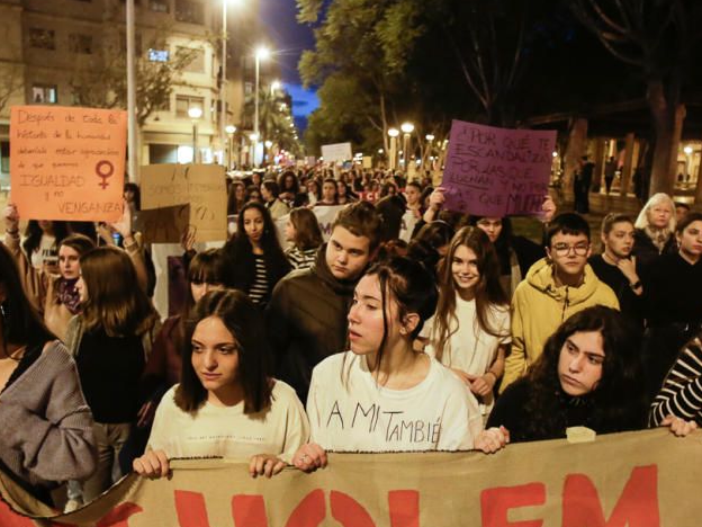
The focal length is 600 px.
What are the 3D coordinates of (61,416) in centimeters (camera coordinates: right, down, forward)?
(-108, 57, 225)

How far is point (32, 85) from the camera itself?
36.9m

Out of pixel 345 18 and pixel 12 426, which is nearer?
pixel 12 426

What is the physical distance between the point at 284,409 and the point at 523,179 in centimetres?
397

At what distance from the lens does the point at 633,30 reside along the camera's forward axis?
41.9ft

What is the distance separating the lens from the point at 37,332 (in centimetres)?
238

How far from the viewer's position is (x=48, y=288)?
176 inches

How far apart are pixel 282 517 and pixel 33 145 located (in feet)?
12.1

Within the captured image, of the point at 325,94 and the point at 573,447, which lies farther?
the point at 325,94

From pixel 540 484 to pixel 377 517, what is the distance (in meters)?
0.64

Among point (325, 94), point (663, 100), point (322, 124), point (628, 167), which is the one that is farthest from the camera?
point (322, 124)

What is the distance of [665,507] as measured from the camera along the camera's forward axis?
235 centimetres

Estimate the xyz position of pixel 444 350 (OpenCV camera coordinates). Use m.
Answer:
(0.58, 0.54, 3.71)

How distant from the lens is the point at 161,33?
1509 inches

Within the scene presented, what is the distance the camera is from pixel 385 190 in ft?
36.8

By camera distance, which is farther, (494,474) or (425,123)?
(425,123)

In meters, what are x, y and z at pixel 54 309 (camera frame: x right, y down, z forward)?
(-2.12, 0.33, 4.33)

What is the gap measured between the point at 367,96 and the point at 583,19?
2916cm

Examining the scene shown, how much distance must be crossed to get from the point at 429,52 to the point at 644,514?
2287 cm

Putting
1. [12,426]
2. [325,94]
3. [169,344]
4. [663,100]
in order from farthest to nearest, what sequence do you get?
[325,94] > [663,100] > [169,344] > [12,426]

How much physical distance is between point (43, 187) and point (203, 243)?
209cm

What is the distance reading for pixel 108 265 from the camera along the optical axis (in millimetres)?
3311

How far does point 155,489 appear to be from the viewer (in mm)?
2202
